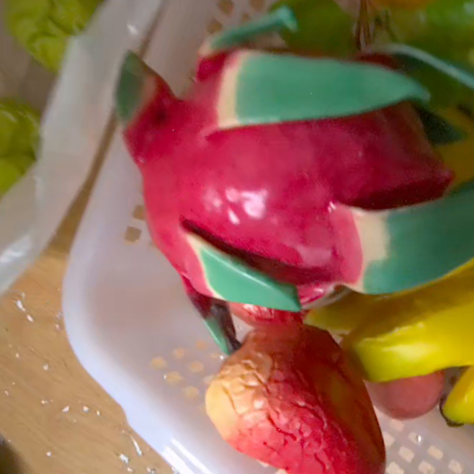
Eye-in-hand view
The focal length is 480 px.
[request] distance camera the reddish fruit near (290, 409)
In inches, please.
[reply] 6.3 inches
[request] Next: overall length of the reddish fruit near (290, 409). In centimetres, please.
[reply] 6.4 centimetres
